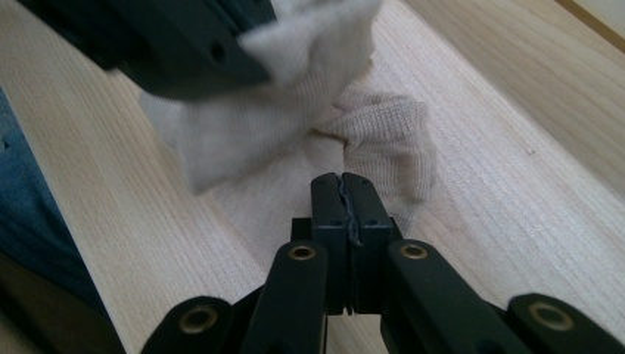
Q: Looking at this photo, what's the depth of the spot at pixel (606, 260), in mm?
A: 104 millimetres
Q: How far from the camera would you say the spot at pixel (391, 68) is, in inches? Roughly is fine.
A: 5 inches
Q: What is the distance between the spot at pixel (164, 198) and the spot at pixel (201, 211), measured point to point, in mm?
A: 17 millimetres
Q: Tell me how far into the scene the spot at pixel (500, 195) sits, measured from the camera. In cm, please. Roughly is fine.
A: 11 centimetres
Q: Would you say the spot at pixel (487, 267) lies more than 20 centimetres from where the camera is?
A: No
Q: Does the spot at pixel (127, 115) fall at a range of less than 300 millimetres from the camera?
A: Yes
